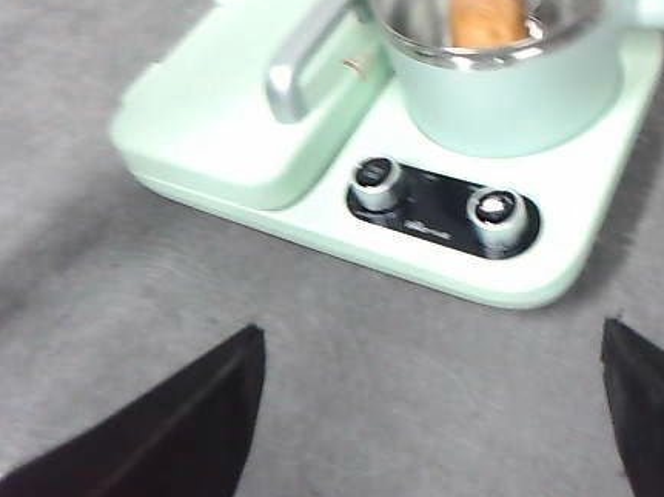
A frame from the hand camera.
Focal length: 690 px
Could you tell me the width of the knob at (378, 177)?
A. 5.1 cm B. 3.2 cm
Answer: B
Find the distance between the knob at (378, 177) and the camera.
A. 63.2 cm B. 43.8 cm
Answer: B
